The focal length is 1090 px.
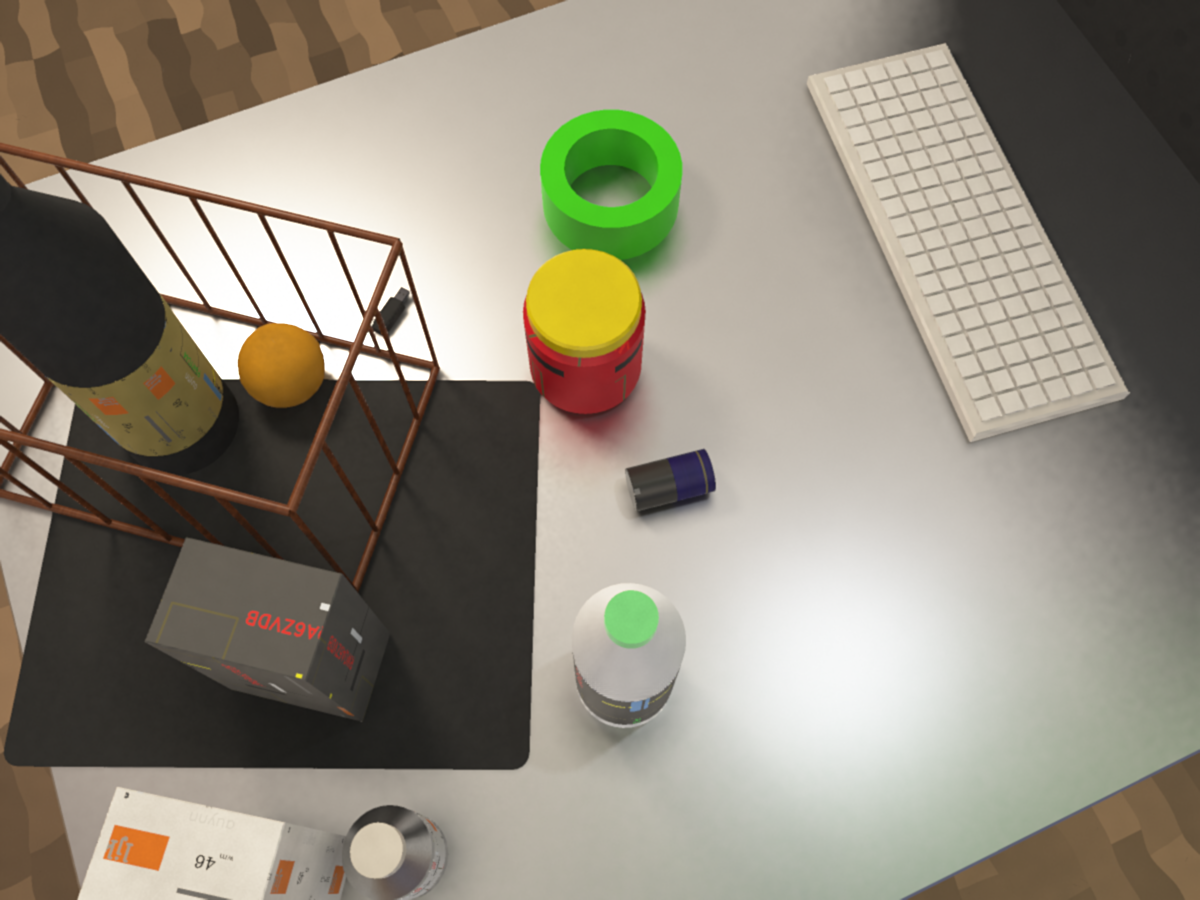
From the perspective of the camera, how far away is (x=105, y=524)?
80.7 centimetres

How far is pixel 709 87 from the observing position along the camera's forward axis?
0.968 m

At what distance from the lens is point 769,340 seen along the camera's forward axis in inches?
34.38

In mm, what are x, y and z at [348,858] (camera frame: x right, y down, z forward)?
(-149, 242, 648)

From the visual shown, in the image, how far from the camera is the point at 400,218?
916mm

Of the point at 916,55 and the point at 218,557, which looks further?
the point at 916,55

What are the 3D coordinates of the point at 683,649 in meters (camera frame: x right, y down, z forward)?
(0.049, 0.118, 0.647)

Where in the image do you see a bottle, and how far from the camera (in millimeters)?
(394, 854), 626 millimeters

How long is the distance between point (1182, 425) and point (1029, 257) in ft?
0.576

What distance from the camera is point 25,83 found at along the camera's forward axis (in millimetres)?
2126

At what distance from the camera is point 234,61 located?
2146 mm

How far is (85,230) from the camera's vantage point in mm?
616

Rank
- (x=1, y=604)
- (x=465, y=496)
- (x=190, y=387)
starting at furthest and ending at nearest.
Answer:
(x=1, y=604) → (x=465, y=496) → (x=190, y=387)

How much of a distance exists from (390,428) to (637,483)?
200 mm

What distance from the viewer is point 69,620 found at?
0.786m

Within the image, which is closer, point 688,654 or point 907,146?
point 688,654

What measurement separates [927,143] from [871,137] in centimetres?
4.7

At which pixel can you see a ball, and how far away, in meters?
[281,365], 0.797 meters

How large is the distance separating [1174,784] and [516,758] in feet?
4.287
